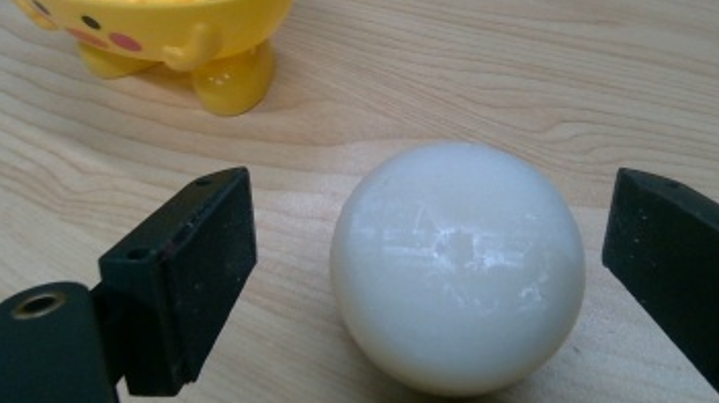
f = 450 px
Work out how far the white ball is from the camera's viewpoint.
[a] 107 mm [b] 205 mm
[a]
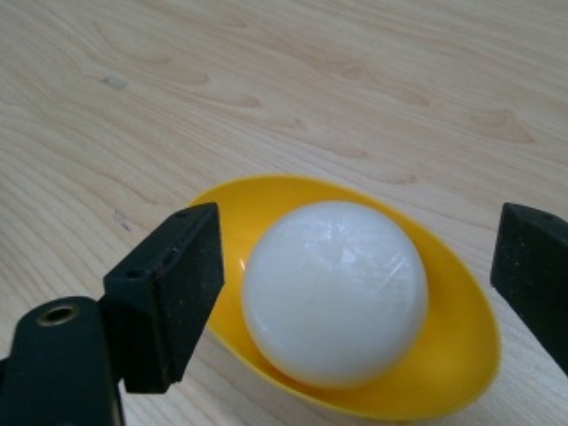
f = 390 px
Work out how far the shallow yellow bowl is from the camera's viewpoint.
[a] 67 mm [b] 130 mm
[b]
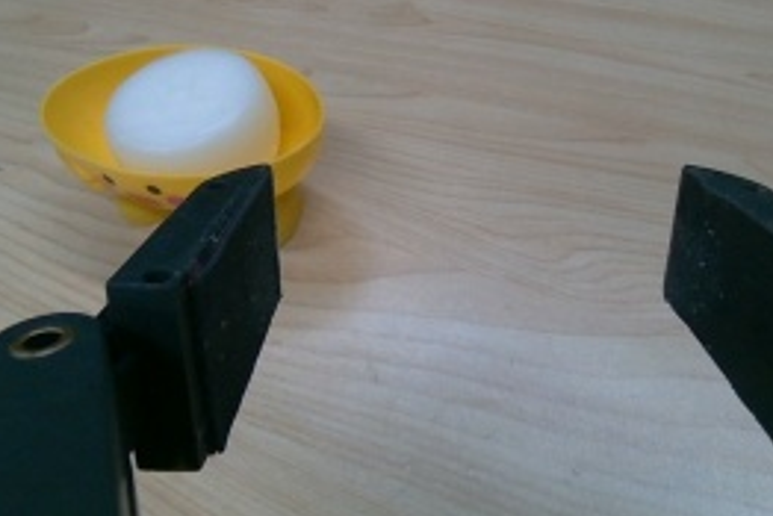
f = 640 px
Work out how far the white ball is from the camera's viewpoint.
[a] 241 mm [b] 794 mm [c] 1441 mm [d] 438 mm
[a]
